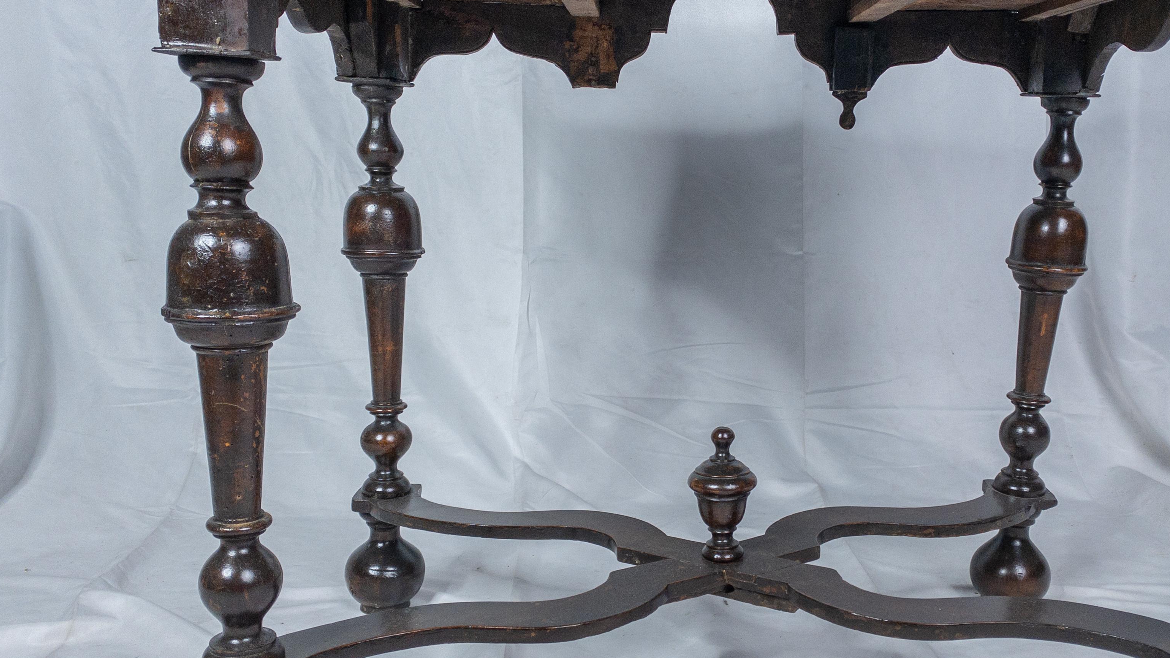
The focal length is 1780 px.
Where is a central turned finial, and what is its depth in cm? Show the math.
Position in the image: (722, 498)
Edge pixels: (722, 427), (722, 564)
Apparent size = 564 - 427 = 137 px
True size: about 10.8 cm
Distance = focal length * true size / apparent size = 1780 * 10.8 / 137 = 140.3 cm
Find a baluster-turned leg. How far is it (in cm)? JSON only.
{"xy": [232, 410], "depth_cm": 112.6}
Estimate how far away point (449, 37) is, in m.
1.511
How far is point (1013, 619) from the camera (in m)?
1.285
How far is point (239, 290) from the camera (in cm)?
110.1
